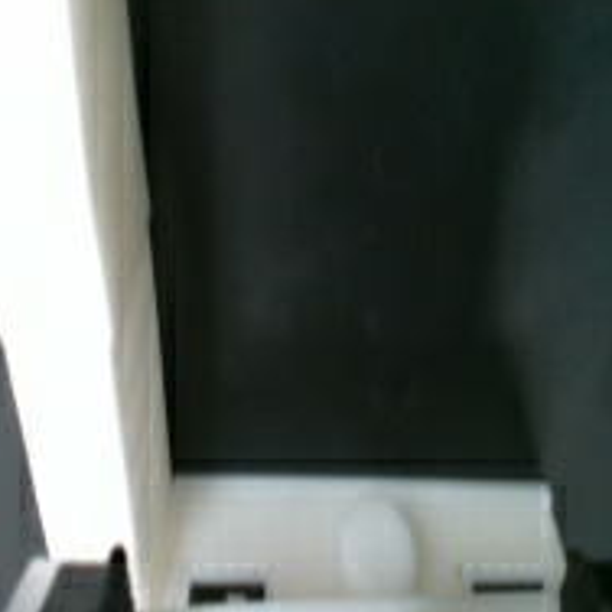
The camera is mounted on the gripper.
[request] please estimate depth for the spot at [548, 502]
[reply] 0.156 metres.
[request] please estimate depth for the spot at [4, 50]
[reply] 0.080 metres.
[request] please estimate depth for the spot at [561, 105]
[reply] 0.116 metres.
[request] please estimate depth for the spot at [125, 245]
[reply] 0.107 metres.
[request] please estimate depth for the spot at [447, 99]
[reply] 0.115 metres.
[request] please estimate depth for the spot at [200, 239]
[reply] 0.126 metres.
